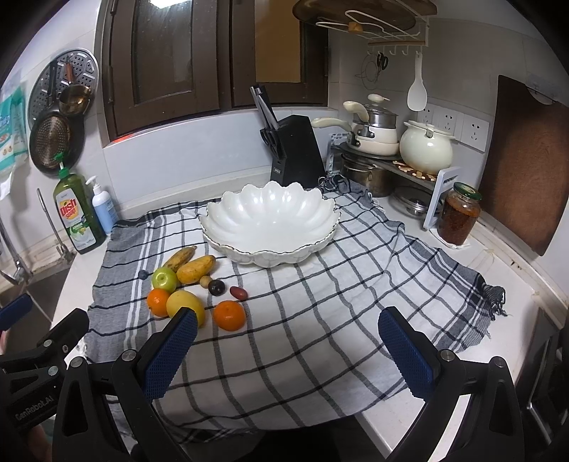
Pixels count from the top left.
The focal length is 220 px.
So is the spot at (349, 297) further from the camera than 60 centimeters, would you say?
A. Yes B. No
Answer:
B
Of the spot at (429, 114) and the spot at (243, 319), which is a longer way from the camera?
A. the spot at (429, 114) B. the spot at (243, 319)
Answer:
A
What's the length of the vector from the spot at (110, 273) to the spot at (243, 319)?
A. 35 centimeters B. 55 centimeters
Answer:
A
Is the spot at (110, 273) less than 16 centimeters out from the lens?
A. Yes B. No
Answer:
B
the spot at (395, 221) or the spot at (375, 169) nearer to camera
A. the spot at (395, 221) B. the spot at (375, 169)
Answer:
A
